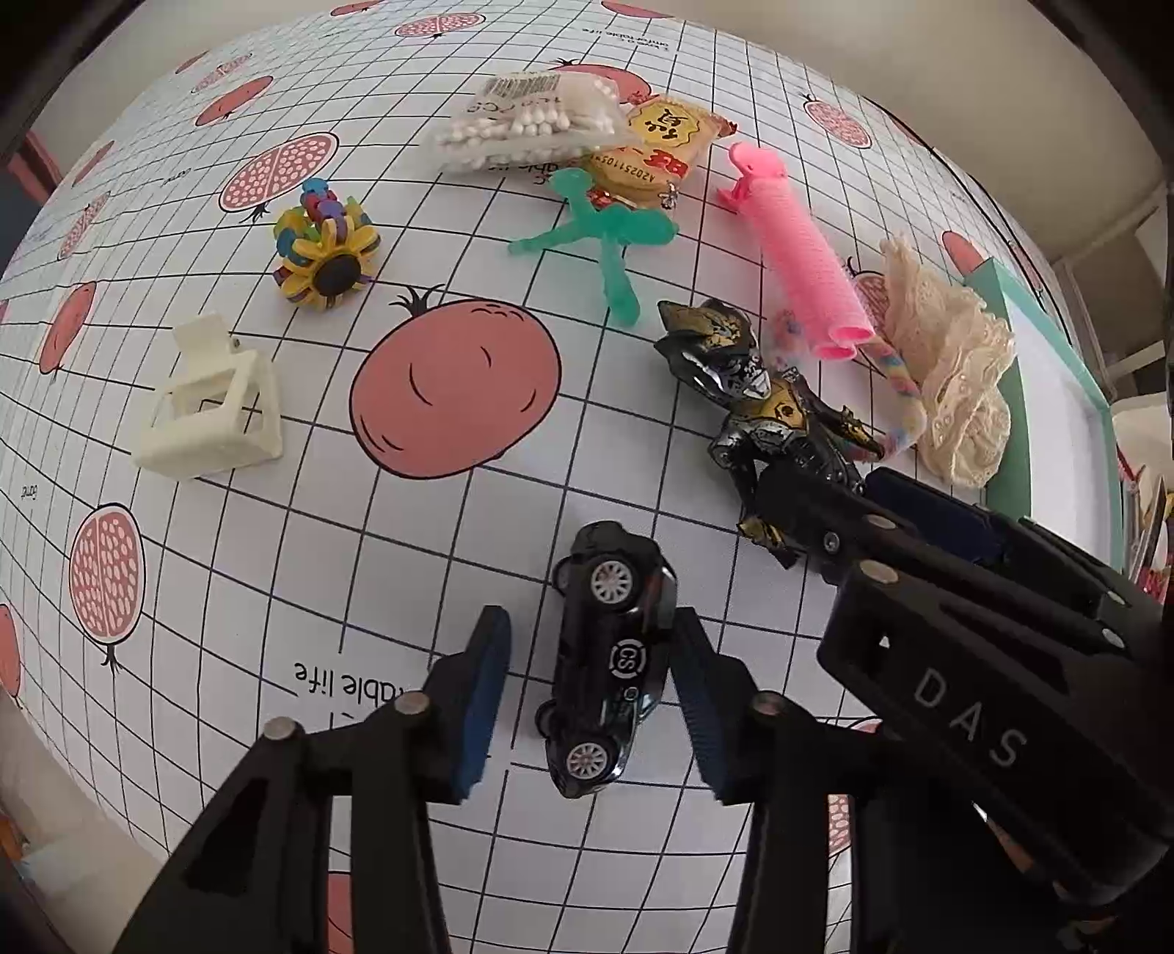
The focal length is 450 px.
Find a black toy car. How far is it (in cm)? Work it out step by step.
Location: (617, 584)
Endpoints: (557, 655), (667, 668)
Apparent size = √((667 - 557)² + (668 - 655)²) = 111 px
True size ≈ 2.6 cm
Depth = focal length × true size / apparent size = 450 × 2.6 / 111 = 10.5 cm
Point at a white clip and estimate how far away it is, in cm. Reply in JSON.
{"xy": [205, 425], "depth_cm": 10.5}
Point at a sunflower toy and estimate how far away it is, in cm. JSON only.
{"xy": [328, 240], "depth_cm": 11.1}
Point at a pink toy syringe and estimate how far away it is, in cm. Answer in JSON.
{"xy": [825, 303], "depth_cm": 12.0}
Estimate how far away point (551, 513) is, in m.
0.128
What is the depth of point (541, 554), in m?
0.126
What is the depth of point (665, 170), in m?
0.137
